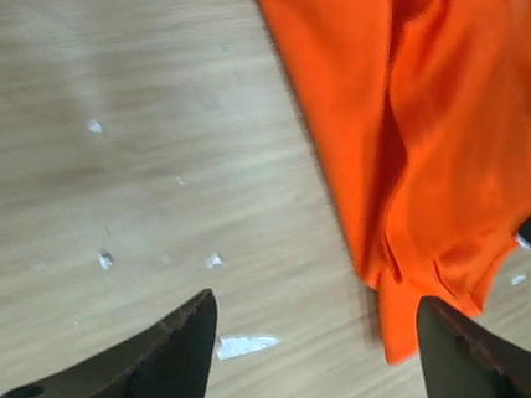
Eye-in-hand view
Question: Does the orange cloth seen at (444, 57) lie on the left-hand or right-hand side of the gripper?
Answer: My answer: right.

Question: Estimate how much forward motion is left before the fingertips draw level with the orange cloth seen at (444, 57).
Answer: Looks like 12.5 cm.

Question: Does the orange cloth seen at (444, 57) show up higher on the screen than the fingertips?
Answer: Yes.

